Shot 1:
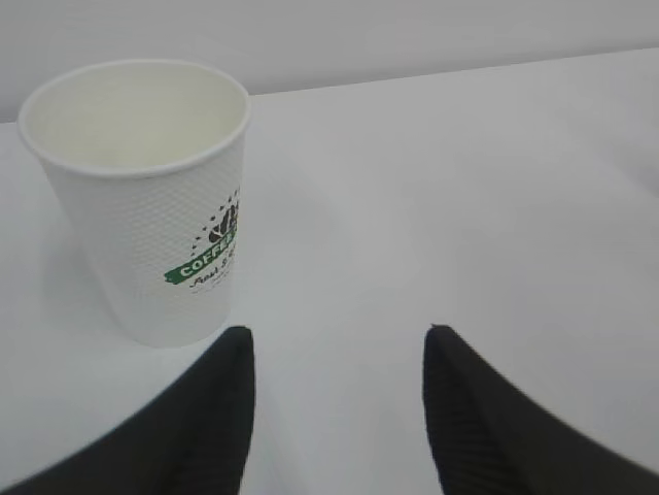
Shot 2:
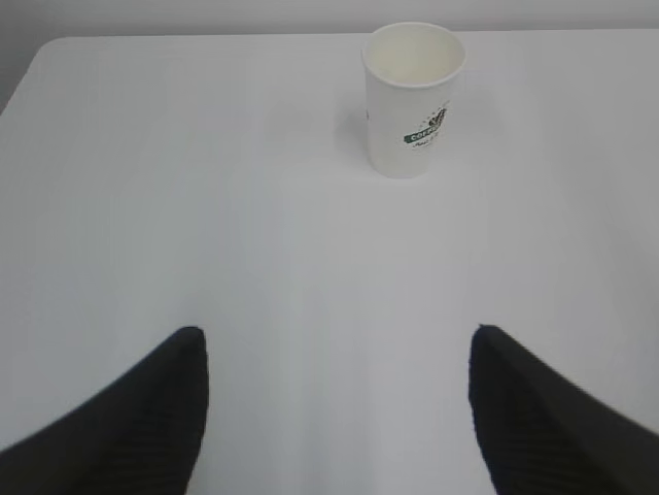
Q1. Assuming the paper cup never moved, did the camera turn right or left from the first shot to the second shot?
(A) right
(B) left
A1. (B)

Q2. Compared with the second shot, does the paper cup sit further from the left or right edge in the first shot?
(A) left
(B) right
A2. (B)

